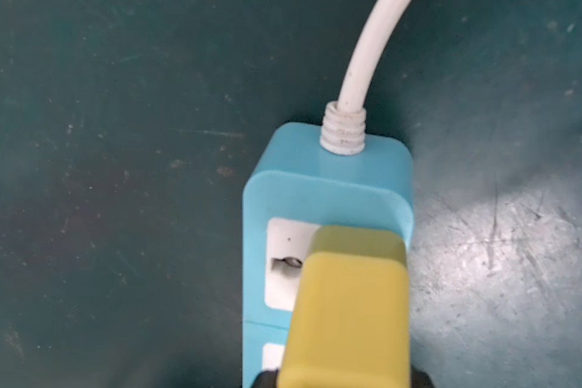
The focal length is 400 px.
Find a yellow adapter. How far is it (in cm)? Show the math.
Position in the image: (345, 371)
Edge pixels: (285, 350), (410, 372)
Size in the image = √((410 − 285)² + (372 − 350)²) = 127 px
Real size ≈ 2.3 cm
Distance from the camera = focal length × real size ÷ size in the image = 400 × 2.3 ÷ 127 = 7.2 cm
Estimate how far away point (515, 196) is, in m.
0.13
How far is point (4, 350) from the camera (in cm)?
24.7
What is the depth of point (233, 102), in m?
0.14
